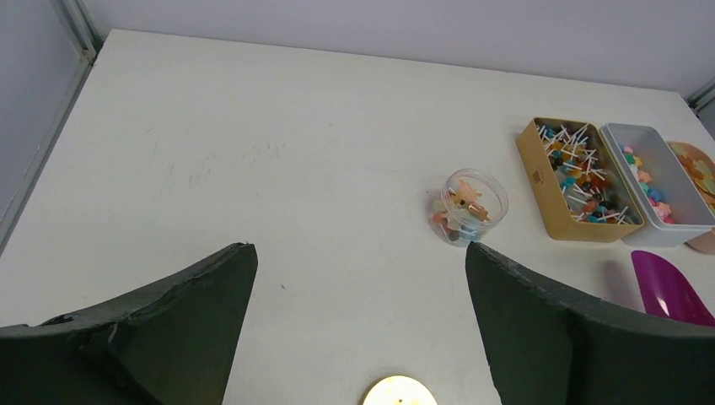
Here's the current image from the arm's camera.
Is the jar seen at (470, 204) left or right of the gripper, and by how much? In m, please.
Right: 0.135 m
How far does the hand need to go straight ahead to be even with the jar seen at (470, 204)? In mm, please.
215 mm
